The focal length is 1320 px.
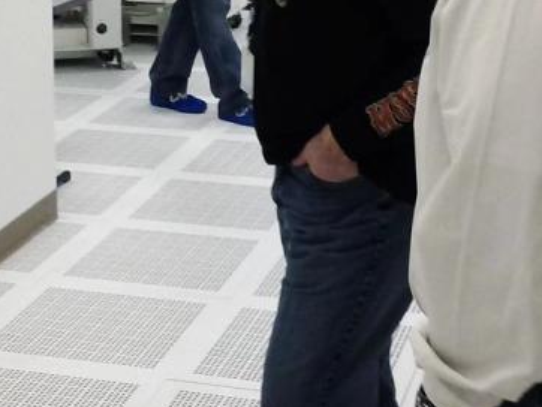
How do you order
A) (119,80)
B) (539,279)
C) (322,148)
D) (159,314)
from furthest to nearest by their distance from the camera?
1. (119,80)
2. (159,314)
3. (322,148)
4. (539,279)

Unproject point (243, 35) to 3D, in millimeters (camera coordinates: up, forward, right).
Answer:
(915, 7150, -150)

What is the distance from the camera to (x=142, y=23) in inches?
272

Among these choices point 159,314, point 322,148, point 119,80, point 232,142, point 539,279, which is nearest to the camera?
point 539,279

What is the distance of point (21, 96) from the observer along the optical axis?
159 inches

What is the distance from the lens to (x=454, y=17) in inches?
48.2

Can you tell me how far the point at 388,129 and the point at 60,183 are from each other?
291 cm

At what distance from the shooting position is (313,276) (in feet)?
6.40

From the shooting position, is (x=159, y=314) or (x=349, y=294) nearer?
(x=349, y=294)

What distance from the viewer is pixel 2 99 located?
3.90m

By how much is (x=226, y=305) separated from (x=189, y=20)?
81.2 inches

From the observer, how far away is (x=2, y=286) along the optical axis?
381 cm

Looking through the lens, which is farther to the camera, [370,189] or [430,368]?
[370,189]

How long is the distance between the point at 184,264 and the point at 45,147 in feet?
2.05

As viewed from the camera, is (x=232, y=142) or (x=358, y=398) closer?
(x=358, y=398)

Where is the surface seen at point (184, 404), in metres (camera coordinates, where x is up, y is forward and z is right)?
(-0.47, 3.15, -0.20)

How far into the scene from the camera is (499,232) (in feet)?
3.95

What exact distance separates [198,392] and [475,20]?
2143mm

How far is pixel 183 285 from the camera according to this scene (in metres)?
3.85

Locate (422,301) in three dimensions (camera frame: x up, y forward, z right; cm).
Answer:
(-10, 132, 15)

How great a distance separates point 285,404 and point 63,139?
11.1ft

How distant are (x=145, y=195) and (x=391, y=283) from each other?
271cm

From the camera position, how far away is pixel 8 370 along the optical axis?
3.31m
